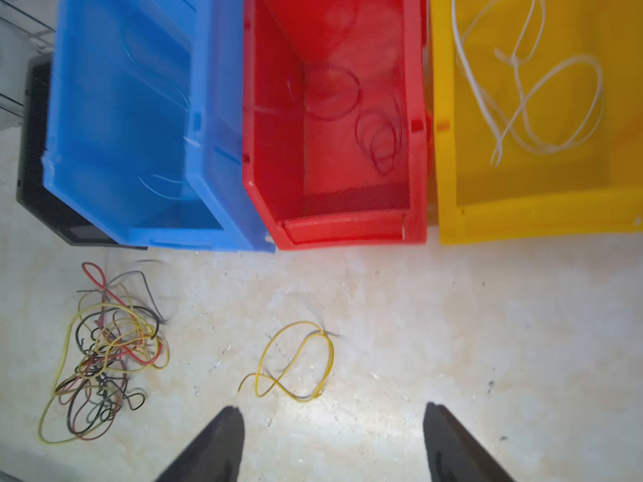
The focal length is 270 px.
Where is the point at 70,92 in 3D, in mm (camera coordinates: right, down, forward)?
(-191, -105, 223)

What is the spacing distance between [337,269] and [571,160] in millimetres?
188

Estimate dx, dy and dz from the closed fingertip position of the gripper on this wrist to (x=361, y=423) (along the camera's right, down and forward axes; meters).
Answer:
(0.029, 0.090, 0.131)

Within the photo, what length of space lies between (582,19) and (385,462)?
1.119ft

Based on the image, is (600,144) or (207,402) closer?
(600,144)

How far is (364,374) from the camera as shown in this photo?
0.740 ft

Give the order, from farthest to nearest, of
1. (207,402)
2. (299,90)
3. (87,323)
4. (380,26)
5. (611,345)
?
(87,323) > (207,402) > (299,90) > (380,26) > (611,345)

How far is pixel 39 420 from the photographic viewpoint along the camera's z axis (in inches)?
15.28

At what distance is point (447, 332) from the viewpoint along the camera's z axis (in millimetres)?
205

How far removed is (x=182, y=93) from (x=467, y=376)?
374 mm

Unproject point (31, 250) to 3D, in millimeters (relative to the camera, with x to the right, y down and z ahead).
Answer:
(-434, 13, 427)

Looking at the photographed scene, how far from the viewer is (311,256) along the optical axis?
0.833 ft

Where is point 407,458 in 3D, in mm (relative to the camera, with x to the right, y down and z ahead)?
(70, 165, 206)

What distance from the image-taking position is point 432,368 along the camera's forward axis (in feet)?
0.676

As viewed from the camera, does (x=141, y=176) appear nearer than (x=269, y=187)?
No

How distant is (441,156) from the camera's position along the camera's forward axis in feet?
0.477

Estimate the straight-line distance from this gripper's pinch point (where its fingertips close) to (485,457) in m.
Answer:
0.046

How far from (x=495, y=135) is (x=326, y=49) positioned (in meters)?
0.156

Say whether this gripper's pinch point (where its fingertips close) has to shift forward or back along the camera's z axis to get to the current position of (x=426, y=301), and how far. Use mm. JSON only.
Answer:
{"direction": "forward", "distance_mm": 121}

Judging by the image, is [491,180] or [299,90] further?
[299,90]

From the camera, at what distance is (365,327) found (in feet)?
0.751

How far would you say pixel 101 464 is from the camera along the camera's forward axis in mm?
337

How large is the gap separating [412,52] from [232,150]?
0.399 feet

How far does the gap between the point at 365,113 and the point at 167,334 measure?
30.6cm

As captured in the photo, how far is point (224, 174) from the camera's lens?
0.581ft

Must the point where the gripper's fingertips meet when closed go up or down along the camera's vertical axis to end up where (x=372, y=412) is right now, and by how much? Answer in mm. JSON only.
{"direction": "down", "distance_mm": 80}

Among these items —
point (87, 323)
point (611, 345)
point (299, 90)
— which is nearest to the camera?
point (611, 345)
